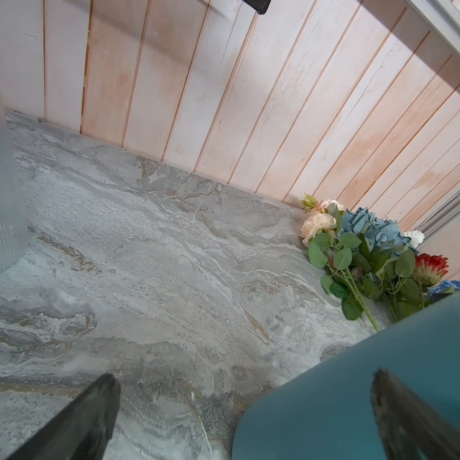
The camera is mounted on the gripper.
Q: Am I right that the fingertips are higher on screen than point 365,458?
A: Yes.
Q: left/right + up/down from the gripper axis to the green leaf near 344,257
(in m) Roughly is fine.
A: Move the gripper 0.19 metres to the right and 0.15 metres down.
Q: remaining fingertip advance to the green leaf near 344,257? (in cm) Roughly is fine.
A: Roughly 34 centimetres.
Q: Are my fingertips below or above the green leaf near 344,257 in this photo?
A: In the photo, the fingertips are below the green leaf near 344,257.
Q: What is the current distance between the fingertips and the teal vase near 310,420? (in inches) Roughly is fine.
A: 4 inches in a straight line.
